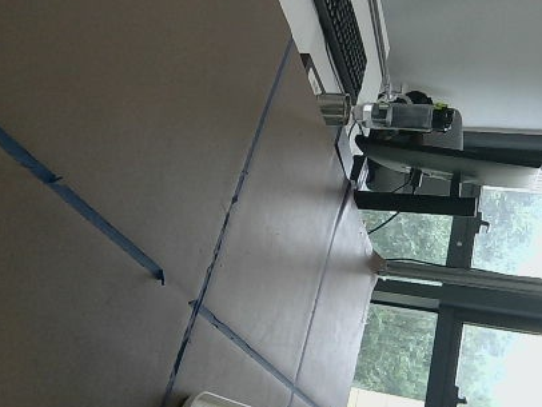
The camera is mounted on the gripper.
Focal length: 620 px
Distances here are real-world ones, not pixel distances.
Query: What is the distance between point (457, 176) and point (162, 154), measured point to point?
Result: About 78.6 cm
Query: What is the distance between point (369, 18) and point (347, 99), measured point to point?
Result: About 58.0 cm
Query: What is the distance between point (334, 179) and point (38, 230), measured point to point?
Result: About 72.3 cm
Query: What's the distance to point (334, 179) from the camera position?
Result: About 112.0 cm
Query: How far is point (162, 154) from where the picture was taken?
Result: About 59.3 cm
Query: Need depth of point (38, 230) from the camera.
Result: About 45.7 cm
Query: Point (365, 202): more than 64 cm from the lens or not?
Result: Yep
